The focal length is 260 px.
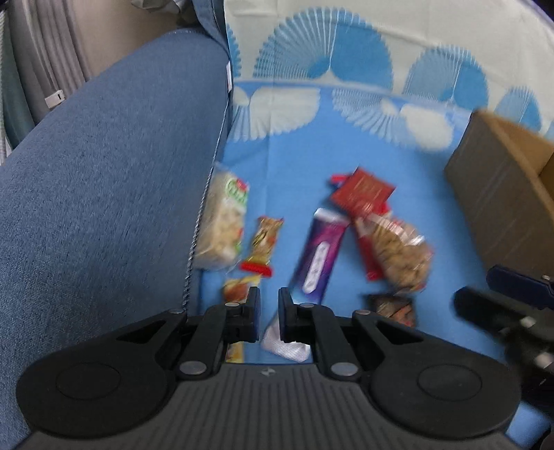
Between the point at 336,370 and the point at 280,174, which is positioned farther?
the point at 280,174

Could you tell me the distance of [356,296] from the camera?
242 millimetres

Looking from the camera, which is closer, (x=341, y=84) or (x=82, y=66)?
(x=341, y=84)

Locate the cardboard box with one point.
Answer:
(502, 194)

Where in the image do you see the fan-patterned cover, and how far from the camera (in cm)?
[346,52], 39.1 cm

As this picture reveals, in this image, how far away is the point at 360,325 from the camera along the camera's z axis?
0.087 meters

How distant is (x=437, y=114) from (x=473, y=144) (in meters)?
0.246

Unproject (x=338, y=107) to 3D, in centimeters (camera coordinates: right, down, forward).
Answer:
(13.1, -24.0, 44.7)

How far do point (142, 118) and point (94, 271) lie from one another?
0.132 meters

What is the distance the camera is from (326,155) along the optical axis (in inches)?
14.47

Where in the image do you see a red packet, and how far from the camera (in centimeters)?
[362, 190], 29.0 centimeters

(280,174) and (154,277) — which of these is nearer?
(154,277)

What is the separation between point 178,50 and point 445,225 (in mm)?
449

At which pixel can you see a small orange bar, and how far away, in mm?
(263, 244), 263 mm

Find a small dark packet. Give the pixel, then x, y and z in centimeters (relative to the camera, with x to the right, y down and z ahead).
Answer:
[393, 308], at (11.5, 7.3, 21.6)

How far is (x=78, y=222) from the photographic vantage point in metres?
0.112

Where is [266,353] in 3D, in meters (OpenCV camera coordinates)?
(-0.004, 0.109, 0.211)

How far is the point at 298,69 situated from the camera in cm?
42.1

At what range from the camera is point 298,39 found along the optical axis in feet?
1.237

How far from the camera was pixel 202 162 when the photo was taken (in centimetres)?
26.5

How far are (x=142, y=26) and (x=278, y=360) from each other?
0.804 meters

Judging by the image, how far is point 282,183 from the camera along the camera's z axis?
13.13 inches

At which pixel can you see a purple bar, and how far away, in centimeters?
[320,254], 25.9 centimeters
